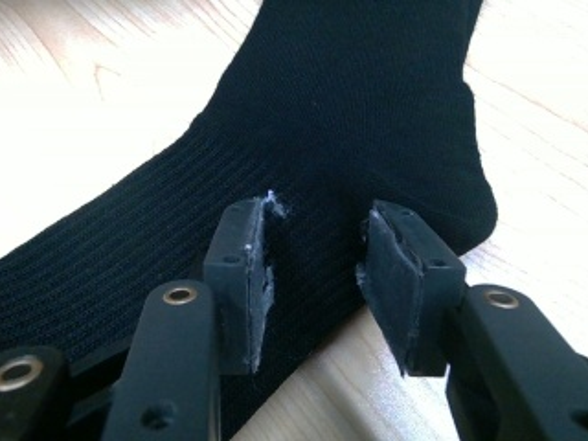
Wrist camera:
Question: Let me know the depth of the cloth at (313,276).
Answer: around 100 millimeters

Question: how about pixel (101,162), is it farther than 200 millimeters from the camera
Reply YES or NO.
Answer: NO

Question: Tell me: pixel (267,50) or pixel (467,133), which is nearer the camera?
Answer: pixel (467,133)

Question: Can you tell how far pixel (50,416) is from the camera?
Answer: around 50 millimeters

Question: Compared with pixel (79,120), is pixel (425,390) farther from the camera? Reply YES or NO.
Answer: NO

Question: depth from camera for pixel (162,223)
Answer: around 106 millimeters

